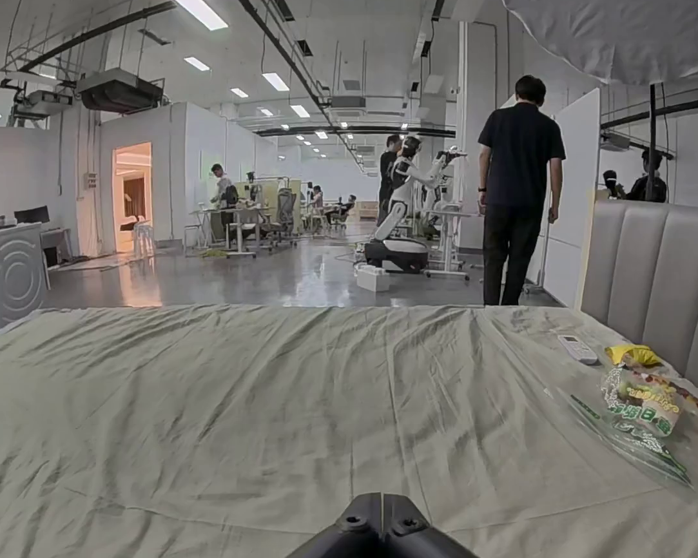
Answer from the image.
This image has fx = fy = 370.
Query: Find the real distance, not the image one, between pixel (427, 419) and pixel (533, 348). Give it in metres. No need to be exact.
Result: 0.37 m
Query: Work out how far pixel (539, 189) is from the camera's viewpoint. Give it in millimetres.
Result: Its depth is about 2089 mm.
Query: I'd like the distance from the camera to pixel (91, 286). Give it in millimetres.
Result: It's 4225 mm away.
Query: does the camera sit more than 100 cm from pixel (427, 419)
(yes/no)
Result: No.
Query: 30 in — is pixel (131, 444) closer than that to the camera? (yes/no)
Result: Yes.
